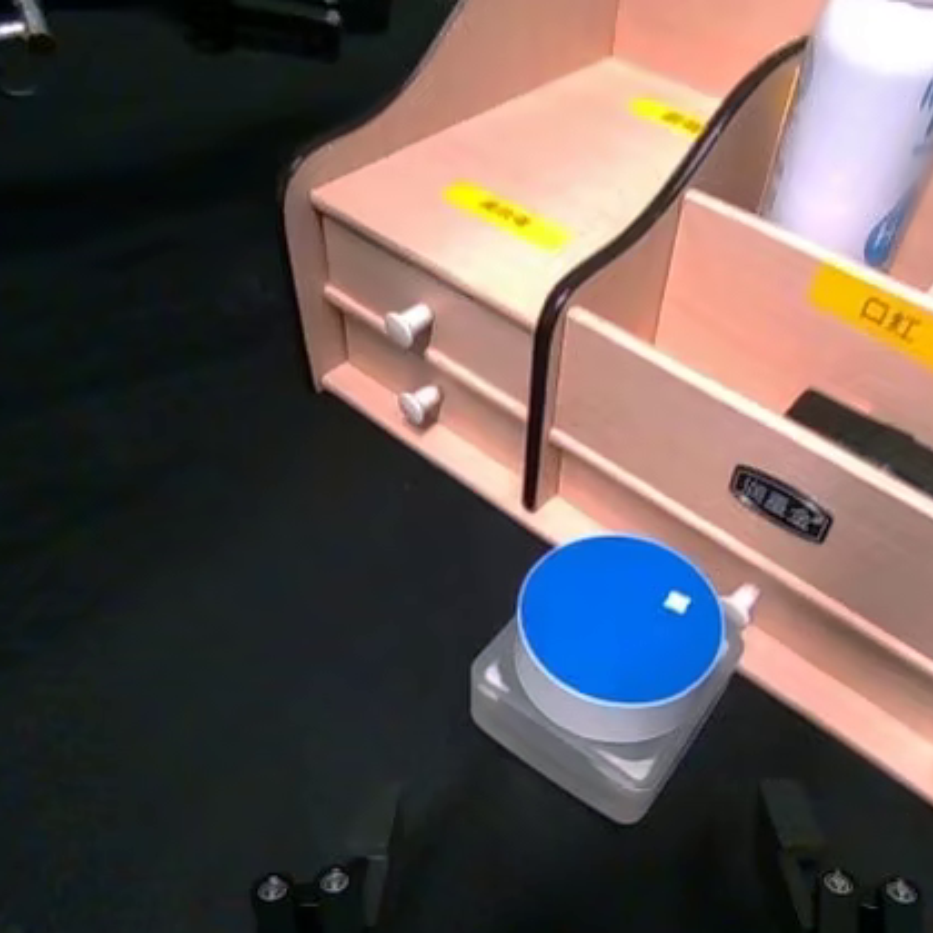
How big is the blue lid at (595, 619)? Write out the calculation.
Physical size ≈ 5.3 cm
Endpoints: (518, 619), (723, 619)
Size in the image = 723 - 518 = 205 px
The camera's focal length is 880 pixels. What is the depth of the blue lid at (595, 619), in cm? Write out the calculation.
Depth = focal length × physical size / size in the image = 880 × 5.3 / 205 = 22.8 cm
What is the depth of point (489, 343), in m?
0.28
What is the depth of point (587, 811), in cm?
24.7
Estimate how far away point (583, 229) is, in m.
0.29
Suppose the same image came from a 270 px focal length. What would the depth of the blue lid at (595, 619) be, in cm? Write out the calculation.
Depth = focal length × physical size / size in the image = 270 × 5.3 / 205 = 7.0 cm
